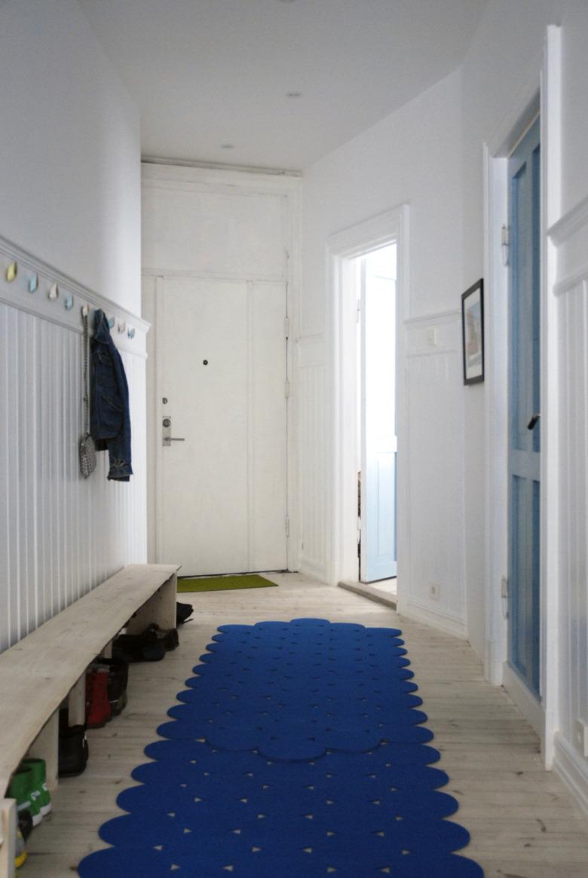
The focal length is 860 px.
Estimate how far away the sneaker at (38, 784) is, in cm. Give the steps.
Edge pixels: (29, 758), (46, 816)
Actual size across the line of sight ≈ 16.7 cm
Size in the image = √((46 - 29)² + (816 - 758)²) = 60 px
Depth = focal length × actual size / size in the image = 860 × 16.7 / 60 = 239.4 cm
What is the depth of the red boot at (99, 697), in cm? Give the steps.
Edge pixels: (98, 665), (98, 728)
Actual size across the line of sight ≈ 22.7 cm
Size in the image = 728 - 665 = 63 px
Depth = focal length × actual size / size in the image = 860 × 22.7 / 63 = 309.9 cm
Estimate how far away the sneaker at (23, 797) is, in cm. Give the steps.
Edge pixels: (25, 763), (33, 826)
Actual size across the line of sight ≈ 16.8 cm
Size in the image = √((33 - 25)² + (826 - 763)²) = 64 px
Depth = focal length × actual size / size in the image = 860 × 16.8 / 64 = 225.8 cm
